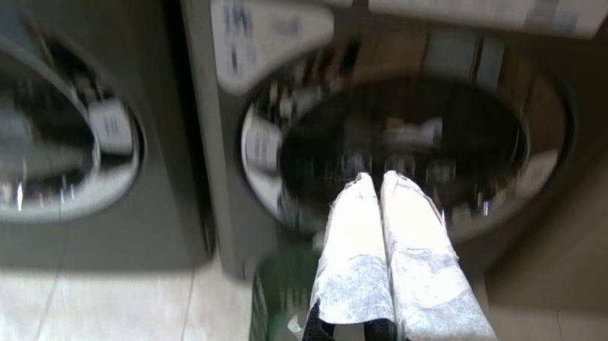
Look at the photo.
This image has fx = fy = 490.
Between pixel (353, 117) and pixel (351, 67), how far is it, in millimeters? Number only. 100
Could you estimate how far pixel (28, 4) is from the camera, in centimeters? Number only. 63
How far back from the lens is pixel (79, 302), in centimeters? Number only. 119
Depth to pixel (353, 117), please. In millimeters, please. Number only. 737
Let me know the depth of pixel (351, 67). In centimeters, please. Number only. 65
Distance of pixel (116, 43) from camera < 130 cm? yes
